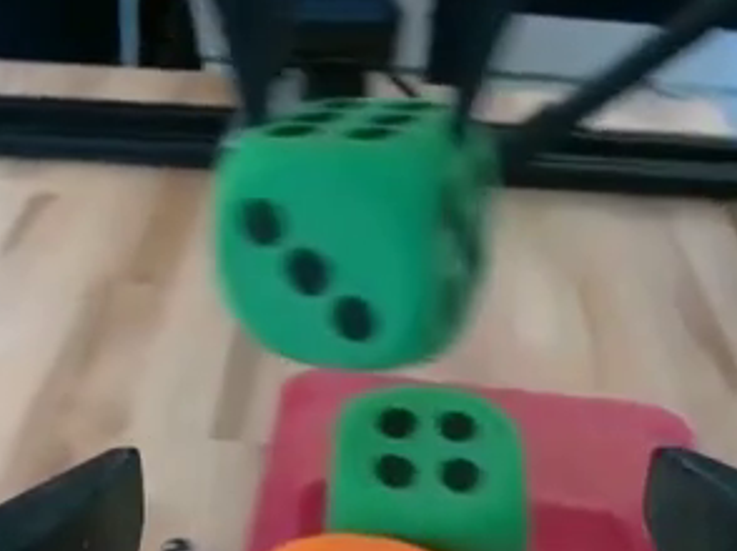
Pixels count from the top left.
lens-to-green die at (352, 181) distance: 24.6 cm
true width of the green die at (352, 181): 9.1 cm
